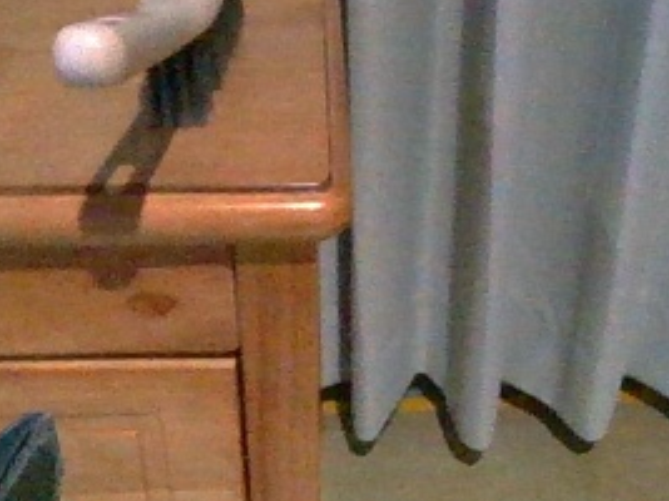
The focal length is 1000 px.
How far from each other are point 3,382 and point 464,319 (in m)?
0.537

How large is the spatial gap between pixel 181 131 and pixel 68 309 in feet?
0.331

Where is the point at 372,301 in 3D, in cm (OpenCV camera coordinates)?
(3.6, 4.8, 94.2)

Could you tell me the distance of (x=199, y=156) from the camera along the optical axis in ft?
1.537

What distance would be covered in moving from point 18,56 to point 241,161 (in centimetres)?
19.4

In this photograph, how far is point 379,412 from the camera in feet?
3.350

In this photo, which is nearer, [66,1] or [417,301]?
[66,1]

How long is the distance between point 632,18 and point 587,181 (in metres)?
0.170

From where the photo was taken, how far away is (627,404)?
1.104m

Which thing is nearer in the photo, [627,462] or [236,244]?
[236,244]

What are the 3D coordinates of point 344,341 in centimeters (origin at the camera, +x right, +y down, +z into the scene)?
(1.1, 9.1, 99.6)

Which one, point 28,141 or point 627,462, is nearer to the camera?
point 28,141

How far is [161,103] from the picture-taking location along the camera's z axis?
51.6 centimetres

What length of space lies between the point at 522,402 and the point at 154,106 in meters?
0.713

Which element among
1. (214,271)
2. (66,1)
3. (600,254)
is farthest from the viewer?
(600,254)

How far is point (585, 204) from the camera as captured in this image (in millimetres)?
918

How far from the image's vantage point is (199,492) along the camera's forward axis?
0.552m

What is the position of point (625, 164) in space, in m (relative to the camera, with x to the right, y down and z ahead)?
(0.250, -0.074, 0.847)

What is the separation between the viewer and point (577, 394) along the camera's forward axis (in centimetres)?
101.9

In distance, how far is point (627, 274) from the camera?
2.995ft

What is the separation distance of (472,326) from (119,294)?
1.702 ft

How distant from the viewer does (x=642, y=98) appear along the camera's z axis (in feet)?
2.646

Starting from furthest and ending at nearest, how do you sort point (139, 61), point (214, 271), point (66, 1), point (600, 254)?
point (600, 254) > point (66, 1) > point (214, 271) > point (139, 61)
